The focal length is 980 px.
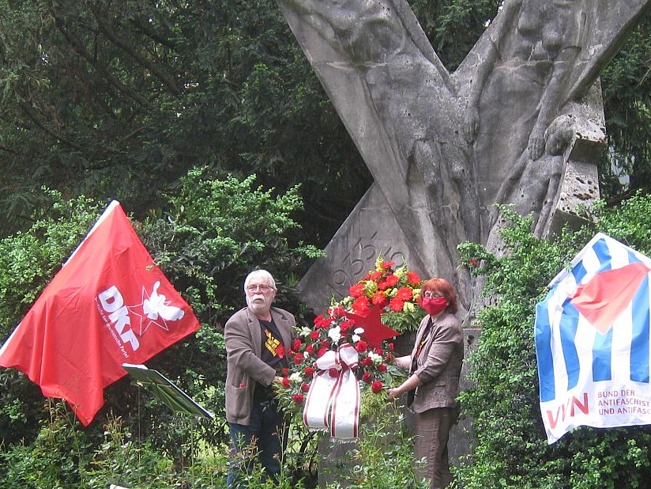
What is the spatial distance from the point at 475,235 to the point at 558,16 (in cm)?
214

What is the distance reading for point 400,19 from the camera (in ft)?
31.3

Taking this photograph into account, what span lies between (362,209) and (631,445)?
4389mm

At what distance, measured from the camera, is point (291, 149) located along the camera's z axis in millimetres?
12988

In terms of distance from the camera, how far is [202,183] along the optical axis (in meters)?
9.92

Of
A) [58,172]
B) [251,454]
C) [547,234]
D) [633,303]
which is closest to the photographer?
[633,303]

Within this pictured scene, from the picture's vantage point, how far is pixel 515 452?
663 cm

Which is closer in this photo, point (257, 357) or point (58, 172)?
point (257, 357)

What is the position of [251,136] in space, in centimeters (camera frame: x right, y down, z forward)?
(-98, -143, 1299)

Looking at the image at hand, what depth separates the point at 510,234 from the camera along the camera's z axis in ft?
24.0

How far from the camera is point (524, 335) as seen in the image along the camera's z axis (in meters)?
6.70

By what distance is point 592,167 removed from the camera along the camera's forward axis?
860 cm

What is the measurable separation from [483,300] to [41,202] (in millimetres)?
6304

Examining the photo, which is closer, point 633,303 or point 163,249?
point 633,303

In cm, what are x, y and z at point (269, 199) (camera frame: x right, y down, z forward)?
(-56, -45, 978)

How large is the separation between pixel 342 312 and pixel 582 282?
2562mm

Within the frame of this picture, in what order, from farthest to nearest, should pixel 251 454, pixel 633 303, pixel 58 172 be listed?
pixel 58 172
pixel 251 454
pixel 633 303

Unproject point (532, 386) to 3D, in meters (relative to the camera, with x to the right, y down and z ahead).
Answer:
(1.36, 0.93, 6.53)

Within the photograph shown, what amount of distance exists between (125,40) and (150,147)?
5.82ft

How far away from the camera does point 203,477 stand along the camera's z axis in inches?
245

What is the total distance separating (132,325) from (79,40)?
5993 millimetres

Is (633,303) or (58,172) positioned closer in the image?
(633,303)

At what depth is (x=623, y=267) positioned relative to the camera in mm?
6007
